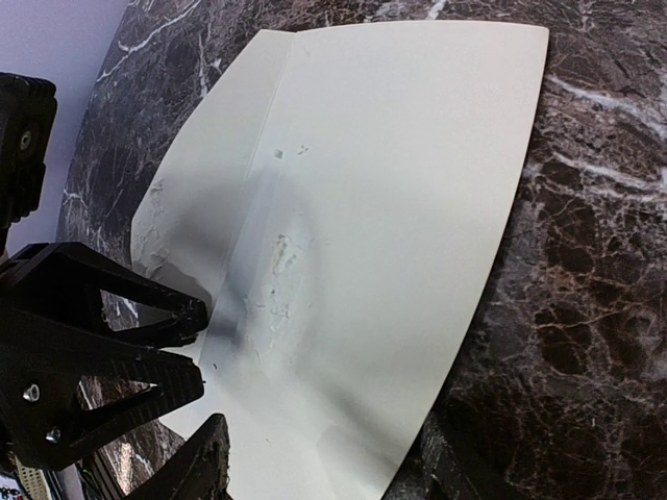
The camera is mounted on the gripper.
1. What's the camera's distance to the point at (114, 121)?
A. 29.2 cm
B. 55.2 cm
A
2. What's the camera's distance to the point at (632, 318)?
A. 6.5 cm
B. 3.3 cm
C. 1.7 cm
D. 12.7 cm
A
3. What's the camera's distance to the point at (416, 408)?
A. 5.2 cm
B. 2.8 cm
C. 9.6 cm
C
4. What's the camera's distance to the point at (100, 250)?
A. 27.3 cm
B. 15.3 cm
A
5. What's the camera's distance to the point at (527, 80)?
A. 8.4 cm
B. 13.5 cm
A
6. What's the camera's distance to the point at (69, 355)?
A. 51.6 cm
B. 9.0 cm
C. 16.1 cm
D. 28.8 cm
B
